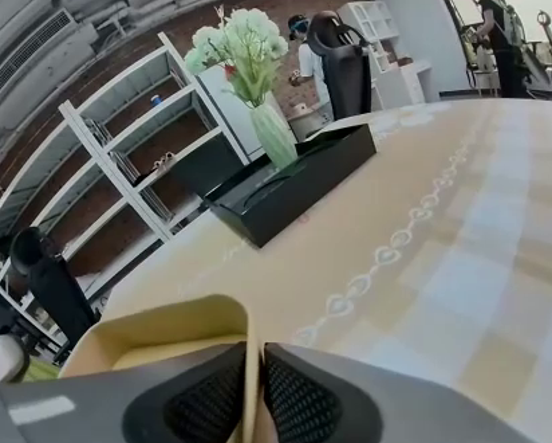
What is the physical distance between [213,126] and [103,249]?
189.0 cm

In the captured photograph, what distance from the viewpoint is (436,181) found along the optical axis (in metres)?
0.171

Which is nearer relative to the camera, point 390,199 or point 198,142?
point 390,199

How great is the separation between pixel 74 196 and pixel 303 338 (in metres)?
2.557

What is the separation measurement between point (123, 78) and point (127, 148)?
716mm

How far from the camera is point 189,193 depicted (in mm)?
2174

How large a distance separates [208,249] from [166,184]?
212.2 cm

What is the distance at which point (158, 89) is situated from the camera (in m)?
1.799

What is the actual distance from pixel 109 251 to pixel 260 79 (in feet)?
8.492

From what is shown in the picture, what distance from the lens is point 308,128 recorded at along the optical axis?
7.020 ft

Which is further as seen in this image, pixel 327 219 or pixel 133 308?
pixel 133 308

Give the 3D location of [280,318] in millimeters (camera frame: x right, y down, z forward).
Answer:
(4, 69, 134)

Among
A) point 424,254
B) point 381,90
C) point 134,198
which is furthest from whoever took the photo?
point 381,90

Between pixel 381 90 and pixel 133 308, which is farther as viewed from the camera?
pixel 381 90

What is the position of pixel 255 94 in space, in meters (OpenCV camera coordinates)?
(-0.032, -0.214, 0.315)

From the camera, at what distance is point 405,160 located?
0.753 feet

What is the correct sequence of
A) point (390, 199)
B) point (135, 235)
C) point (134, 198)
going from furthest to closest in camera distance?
1. point (135, 235)
2. point (134, 198)
3. point (390, 199)

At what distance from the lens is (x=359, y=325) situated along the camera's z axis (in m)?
0.104

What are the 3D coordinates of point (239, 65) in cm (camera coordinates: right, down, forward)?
(-5.5, -25.7, 28.8)

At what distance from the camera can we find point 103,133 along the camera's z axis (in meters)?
1.623

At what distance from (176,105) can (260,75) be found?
1705 millimetres

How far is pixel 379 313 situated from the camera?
10.4 centimetres

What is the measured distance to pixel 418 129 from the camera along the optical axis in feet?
0.940
